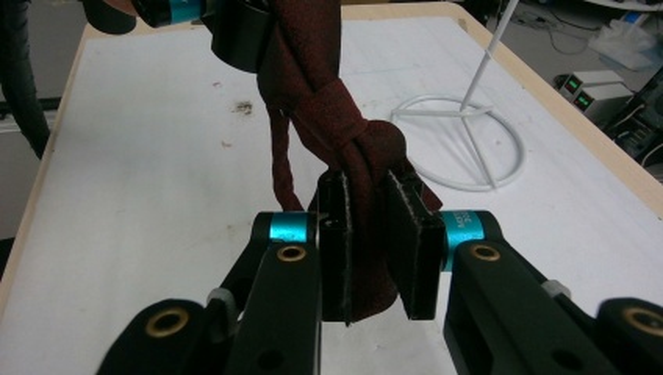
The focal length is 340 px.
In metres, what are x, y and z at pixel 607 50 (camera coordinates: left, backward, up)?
(-1.611, -1.968, 0.795)

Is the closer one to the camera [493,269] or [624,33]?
[493,269]

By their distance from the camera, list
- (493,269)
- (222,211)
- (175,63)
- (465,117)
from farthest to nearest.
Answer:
(175,63) > (465,117) > (222,211) > (493,269)

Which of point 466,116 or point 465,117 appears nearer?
point 465,117

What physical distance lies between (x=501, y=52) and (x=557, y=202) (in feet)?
0.975

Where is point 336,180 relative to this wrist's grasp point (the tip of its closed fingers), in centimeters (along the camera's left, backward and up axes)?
(0.7, 1.5, 0.8)

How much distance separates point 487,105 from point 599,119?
1.445 metres

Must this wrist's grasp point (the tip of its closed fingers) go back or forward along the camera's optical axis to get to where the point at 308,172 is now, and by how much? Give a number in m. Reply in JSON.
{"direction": "forward", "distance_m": 0.188}

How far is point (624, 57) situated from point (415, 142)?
2.371 m

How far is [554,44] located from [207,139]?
7.710 ft

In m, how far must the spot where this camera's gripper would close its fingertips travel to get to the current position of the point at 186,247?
0.180

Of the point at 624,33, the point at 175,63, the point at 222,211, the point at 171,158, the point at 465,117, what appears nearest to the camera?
the point at 222,211

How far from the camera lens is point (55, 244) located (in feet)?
0.788

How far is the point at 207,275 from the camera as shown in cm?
23.4

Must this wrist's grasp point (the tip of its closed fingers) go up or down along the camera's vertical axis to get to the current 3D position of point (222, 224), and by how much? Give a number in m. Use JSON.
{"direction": "down", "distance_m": 0.022}

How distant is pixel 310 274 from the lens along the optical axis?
6.1 centimetres

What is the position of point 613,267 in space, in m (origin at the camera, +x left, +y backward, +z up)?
(-0.221, -0.264, -0.064)

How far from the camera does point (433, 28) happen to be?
1.640 ft

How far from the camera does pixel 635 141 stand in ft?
4.099

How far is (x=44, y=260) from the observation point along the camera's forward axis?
9.14 inches

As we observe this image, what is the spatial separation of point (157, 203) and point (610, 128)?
1.612 m

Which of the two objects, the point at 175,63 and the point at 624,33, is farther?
the point at 624,33

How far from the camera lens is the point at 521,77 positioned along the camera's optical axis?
45.6 centimetres

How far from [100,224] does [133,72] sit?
203mm

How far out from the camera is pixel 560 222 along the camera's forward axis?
0.288m

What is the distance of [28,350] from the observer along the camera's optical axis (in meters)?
0.197

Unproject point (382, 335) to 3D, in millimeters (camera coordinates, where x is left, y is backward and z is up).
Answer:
(-33, -218, -95)
